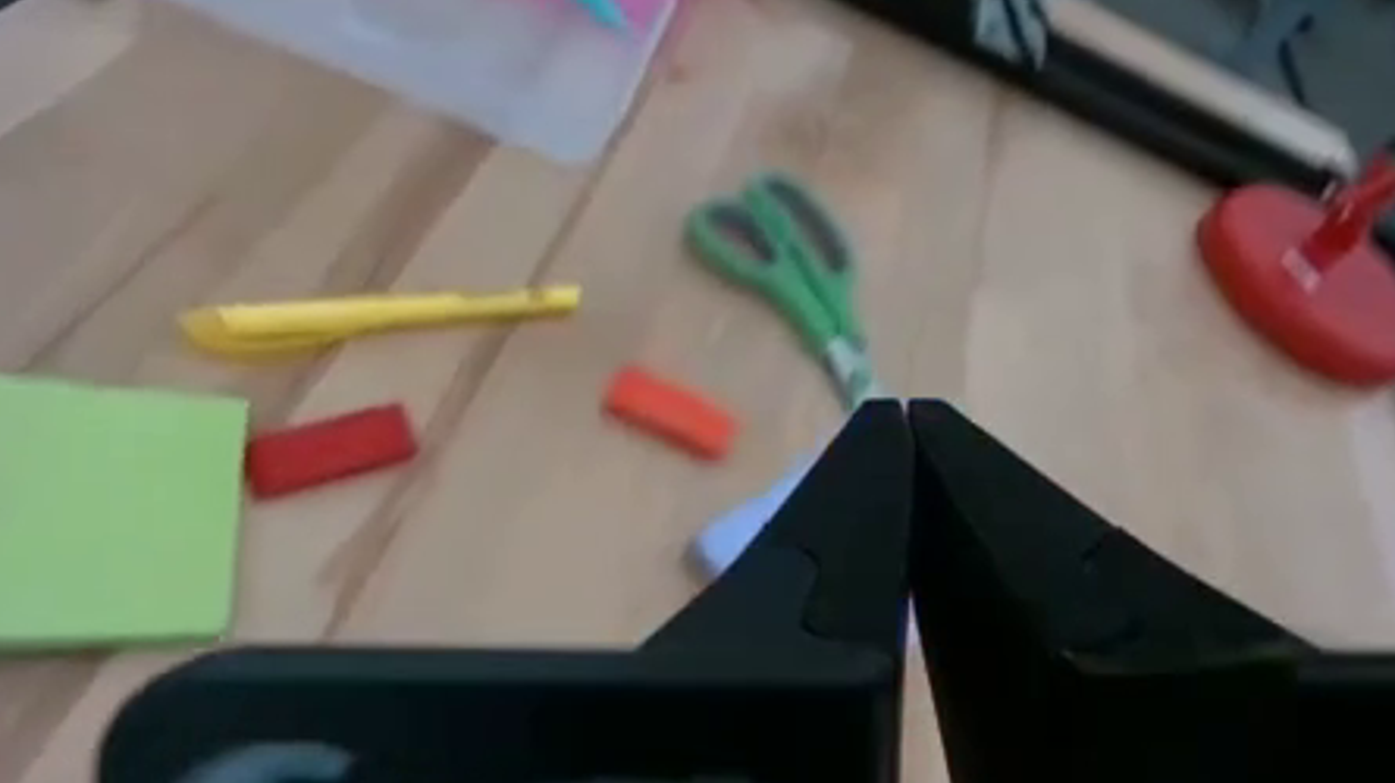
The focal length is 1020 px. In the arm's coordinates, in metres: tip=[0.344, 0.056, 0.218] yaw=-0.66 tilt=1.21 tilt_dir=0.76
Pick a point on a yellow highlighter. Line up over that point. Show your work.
Yellow highlighter: pixel (249, 327)
Spot straight below the gripper: below the image
Offset right in the image: about -0.120 m
Offset up in the image: about 0.161 m
Image right, in the arm's axes = (cos(yaw), sin(yaw)) = (cos(-0.66), sin(-0.66)) = (0.790, -0.613)
Image up, in the arm's axes = (-sin(yaw), cos(yaw)) = (0.613, 0.790)
Move = offset right * image right + offset up * image up = -0.120 * (0.790, -0.613) + 0.161 * (0.613, 0.790) = (0.004, 0.201) m
Target = tip + move = (0.344, 0.056) + (0.004, 0.201) = (0.348, 0.257) m
Length of the move = sqrt(0.004^2 + 0.201^2) = 0.201 m
Lined up before moving (within 0.02 m)? 0.201 >= 0.02, so no
